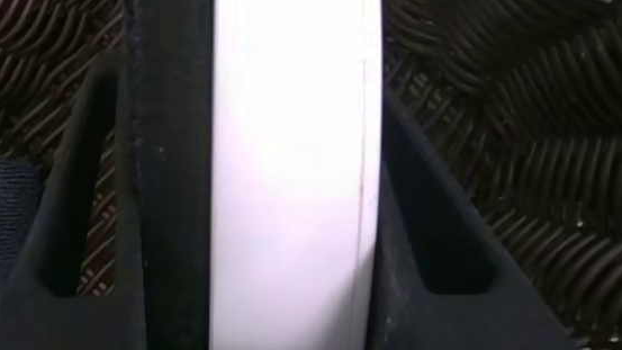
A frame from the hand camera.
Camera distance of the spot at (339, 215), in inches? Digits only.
3.2
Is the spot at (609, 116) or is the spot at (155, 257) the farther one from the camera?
spot at (609, 116)
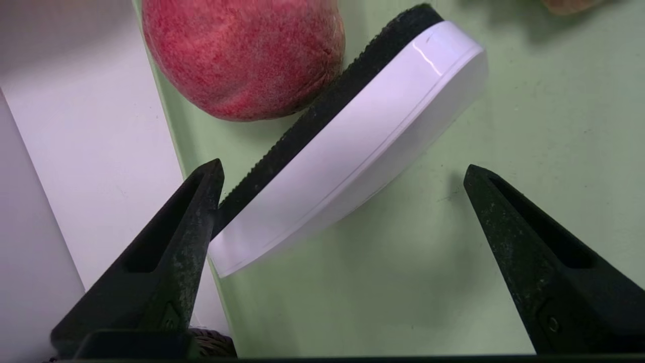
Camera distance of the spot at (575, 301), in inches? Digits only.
2.7
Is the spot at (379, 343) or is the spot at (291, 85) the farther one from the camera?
spot at (379, 343)
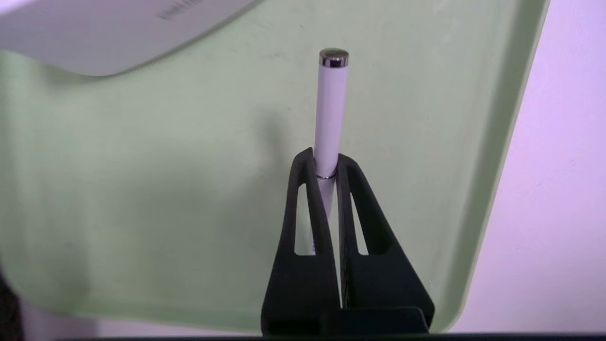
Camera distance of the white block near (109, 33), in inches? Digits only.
4.7
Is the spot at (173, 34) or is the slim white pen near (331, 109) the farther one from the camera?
spot at (173, 34)
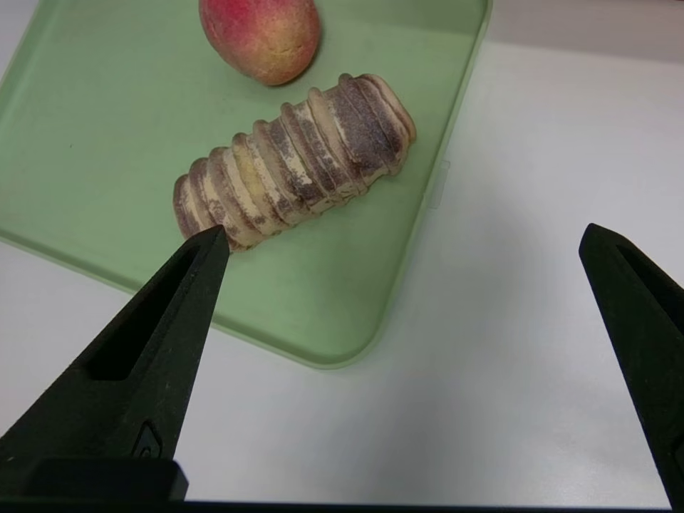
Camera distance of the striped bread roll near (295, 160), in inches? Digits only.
10.2
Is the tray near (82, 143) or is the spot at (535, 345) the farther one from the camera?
tray near (82, 143)
